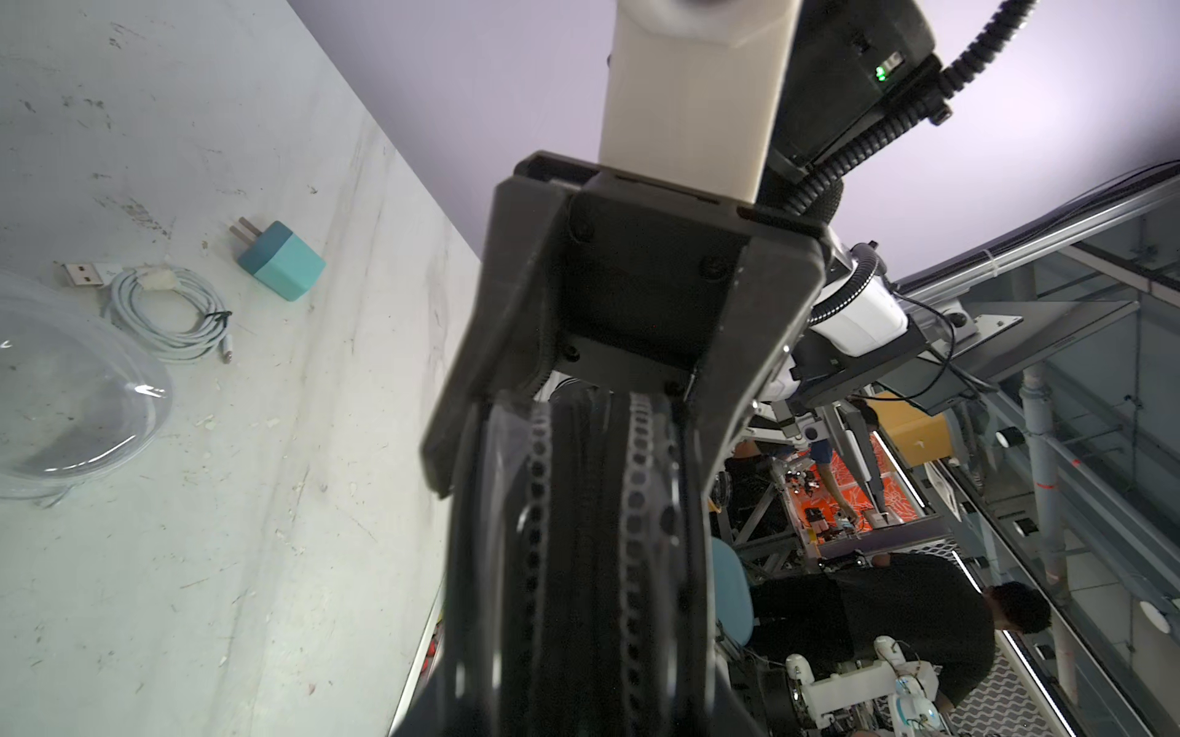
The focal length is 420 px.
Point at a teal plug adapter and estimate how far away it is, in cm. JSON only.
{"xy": [281, 260], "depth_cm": 32.2}
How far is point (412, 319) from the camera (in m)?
0.462
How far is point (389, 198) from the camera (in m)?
0.516
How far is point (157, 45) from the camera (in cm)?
33.5
